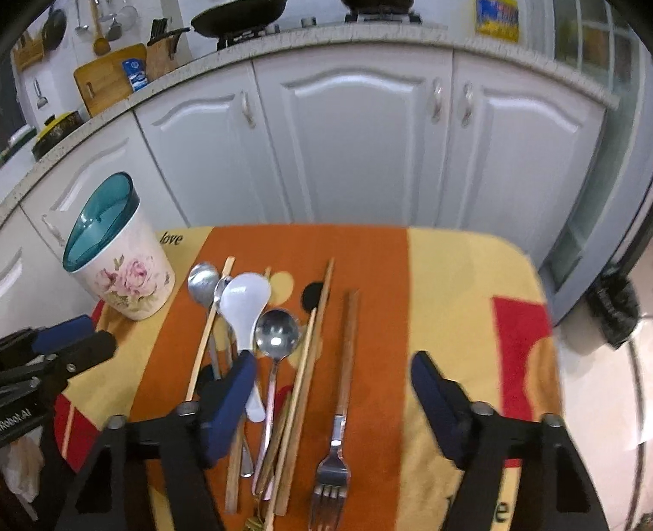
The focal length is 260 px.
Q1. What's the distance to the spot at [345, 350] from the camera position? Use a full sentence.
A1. The spot at [345, 350] appears at a camera distance of 20.6 centimeters.

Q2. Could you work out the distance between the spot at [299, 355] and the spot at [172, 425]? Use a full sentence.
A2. The distance of the spot at [299, 355] from the spot at [172, 425] is about 16.0 centimeters.

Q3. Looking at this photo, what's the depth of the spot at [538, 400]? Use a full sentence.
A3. The camera is separated from the spot at [538, 400] by 14.7 centimeters.

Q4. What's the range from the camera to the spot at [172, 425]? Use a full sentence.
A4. In this image, the depth of the spot at [172, 425] is roughly 5.8 centimeters.

